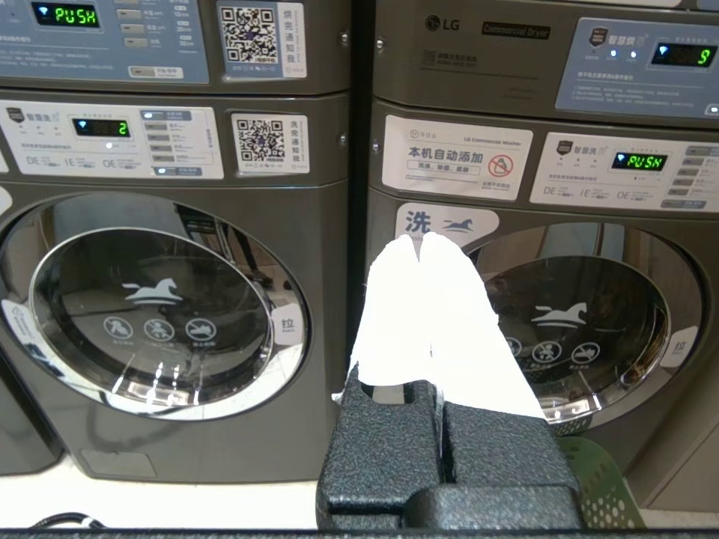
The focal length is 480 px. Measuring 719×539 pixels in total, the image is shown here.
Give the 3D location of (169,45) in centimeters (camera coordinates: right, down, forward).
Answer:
(-22.4, -26.5, 58.4)

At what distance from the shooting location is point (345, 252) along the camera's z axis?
0.820 meters

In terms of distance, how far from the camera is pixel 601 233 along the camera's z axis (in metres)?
0.706

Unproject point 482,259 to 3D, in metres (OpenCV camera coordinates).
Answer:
(0.189, -0.016, 0.745)

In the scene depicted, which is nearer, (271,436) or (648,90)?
(648,90)

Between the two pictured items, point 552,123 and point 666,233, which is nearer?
point 552,123

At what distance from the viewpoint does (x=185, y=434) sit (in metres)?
1.082

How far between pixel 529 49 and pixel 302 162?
0.325m

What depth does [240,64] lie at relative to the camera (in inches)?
23.72

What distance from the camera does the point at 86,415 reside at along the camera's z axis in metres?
1.043

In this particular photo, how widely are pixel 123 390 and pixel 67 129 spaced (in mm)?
549

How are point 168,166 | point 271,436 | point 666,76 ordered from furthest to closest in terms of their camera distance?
1. point 271,436
2. point 168,166
3. point 666,76

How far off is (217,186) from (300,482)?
0.838 metres

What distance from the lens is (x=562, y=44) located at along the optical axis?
21.40 inches

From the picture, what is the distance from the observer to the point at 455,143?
24.99 inches

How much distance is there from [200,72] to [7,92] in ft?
0.802

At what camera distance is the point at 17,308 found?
864 millimetres

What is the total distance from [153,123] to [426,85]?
0.354 metres

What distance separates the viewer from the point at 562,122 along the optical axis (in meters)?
0.600

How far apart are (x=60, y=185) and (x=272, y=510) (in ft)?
2.874

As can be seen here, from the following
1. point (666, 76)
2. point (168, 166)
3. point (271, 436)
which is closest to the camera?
point (666, 76)

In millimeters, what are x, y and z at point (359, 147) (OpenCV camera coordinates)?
(0, -178, 715)

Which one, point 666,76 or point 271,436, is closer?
point 666,76
